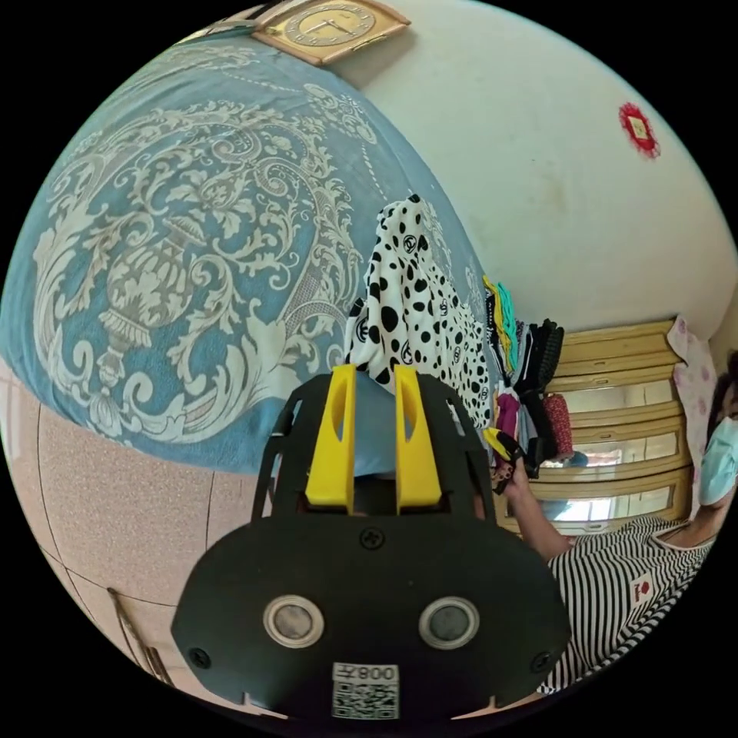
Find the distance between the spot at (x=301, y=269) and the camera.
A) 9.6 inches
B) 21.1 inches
A
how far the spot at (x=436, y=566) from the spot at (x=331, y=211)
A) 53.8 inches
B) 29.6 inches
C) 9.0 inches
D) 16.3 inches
D
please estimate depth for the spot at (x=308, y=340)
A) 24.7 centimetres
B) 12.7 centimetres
A
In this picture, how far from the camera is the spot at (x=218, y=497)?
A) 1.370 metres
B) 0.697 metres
B
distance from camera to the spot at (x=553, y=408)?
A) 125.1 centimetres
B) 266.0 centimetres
A
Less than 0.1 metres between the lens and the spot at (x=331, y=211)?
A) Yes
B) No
B
